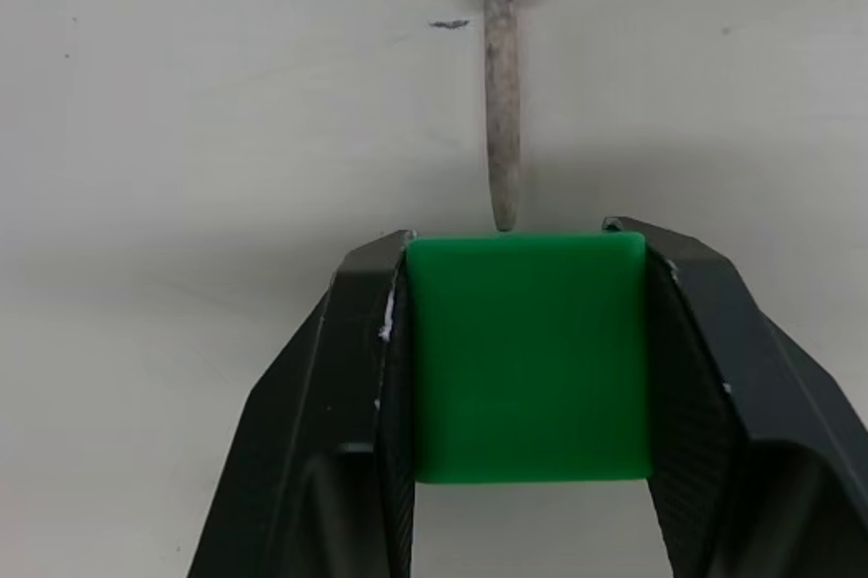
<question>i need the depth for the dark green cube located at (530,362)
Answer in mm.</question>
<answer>approximately 77 millimeters</answer>
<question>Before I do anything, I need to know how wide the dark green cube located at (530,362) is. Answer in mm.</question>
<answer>approximately 27 millimeters</answer>
